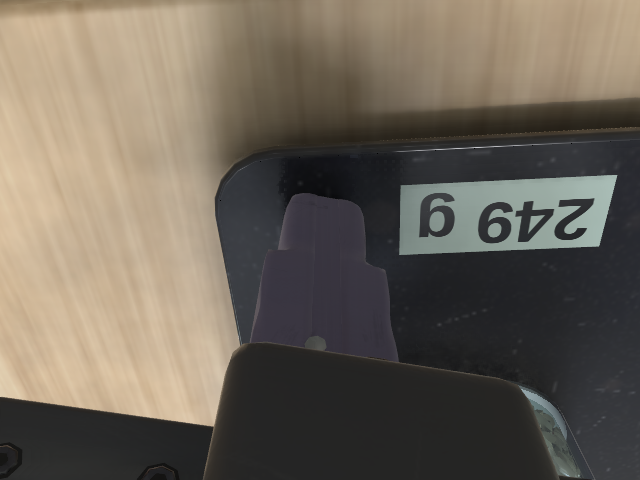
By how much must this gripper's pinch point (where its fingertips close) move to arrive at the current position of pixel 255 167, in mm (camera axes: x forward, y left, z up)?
(-3, 17, 20)

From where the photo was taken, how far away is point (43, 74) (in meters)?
0.160

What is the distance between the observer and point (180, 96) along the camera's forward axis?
163 millimetres

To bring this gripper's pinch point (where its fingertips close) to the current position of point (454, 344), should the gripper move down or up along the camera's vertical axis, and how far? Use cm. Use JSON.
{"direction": "down", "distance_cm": 3.6}

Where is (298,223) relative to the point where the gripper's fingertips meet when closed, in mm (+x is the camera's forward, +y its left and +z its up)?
(-23, 5, 4)

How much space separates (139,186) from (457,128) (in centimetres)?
10.2

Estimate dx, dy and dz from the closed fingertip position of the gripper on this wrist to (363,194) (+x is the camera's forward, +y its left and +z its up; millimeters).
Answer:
(2, -13, 13)

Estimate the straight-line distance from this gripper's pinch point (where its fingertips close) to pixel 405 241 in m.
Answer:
0.028

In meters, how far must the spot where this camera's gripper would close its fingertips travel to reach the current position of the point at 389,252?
0.026

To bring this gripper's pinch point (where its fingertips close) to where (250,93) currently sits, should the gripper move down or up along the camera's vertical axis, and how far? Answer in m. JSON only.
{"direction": "up", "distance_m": 0.042}

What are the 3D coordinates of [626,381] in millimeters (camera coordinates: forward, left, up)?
(200, -110, -51)

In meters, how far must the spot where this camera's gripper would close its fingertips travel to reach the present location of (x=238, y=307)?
0.043

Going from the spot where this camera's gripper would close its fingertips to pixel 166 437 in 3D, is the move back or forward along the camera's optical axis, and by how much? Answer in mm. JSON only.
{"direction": "back", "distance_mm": 89}

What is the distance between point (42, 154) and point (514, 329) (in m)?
0.163

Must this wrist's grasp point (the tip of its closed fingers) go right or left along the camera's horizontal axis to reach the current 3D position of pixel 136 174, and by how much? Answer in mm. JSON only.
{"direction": "left", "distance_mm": 58}

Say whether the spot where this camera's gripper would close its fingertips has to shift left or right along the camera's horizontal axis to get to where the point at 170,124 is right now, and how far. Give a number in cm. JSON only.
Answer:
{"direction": "left", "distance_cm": 4.4}

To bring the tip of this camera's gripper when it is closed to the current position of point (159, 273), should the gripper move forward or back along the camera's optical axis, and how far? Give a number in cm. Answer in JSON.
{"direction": "forward", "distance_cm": 4.1}

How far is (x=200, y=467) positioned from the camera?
0.067 m

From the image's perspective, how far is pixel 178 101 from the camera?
0.164 metres

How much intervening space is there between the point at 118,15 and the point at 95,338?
12.3cm
